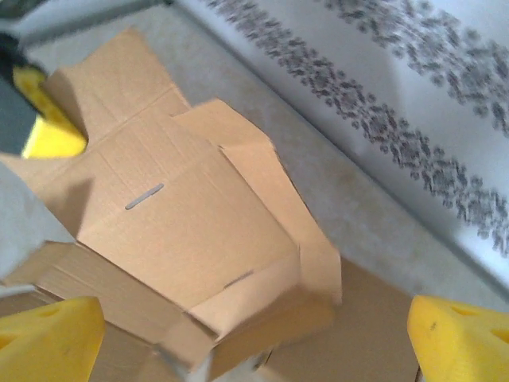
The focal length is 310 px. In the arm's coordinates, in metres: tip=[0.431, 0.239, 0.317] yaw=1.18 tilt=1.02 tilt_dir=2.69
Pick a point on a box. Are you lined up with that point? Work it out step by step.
Box: pixel (192, 224)
Going straight down, the gripper lands at: (226, 369)
Offset right in the picture: about -0.040 m
Offset up in the picture: about 0.109 m
Picture right, in the arm's axes = (cos(yaw), sin(yaw)) = (cos(1.18), sin(1.18)) = (0.381, 0.925)
Picture up, in the arm's axes = (-sin(yaw), cos(yaw)) = (-0.925, 0.381)
Move = offset right * picture right + offset up * picture up = -0.040 * (0.381, 0.925) + 0.109 * (-0.925, 0.381) = (-0.116, 0.005) m
New position = tip + move = (0.431, 0.239) + (-0.116, 0.005) = (0.315, 0.244) m
Distance to move = sqrt((-0.116)^2 + 0.005^2) = 0.116 m
Lined up (within 0.02 m)? 0.116 >= 0.02, so no
